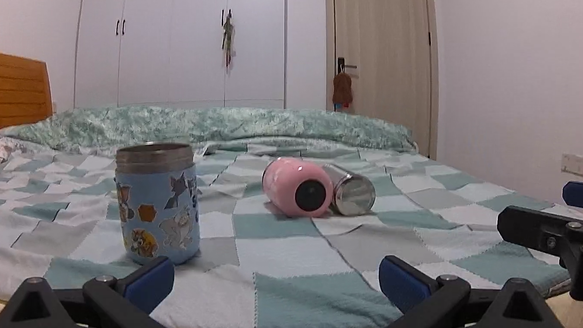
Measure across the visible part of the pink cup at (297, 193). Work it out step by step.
True span ≈ 8.2 cm
Edge pixels: (297, 216), (298, 159)
Span in pixels = sqrt((298 - 297)^2 + (216 - 159)^2) = 57 px
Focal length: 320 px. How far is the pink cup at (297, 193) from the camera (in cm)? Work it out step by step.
Depth = focal length * true span / span in pixels = 320 * 8.2 / 57 = 46.0 cm
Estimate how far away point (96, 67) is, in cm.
216.6
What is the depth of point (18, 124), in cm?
142.3
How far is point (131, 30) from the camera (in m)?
2.13
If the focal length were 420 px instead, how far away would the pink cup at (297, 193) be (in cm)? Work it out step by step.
Depth = focal length * true span / span in pixels = 420 * 8.2 / 57 = 60.4 cm
